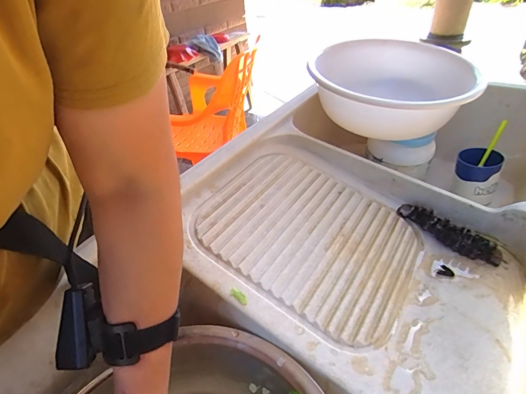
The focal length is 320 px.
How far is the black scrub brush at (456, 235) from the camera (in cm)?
49.3
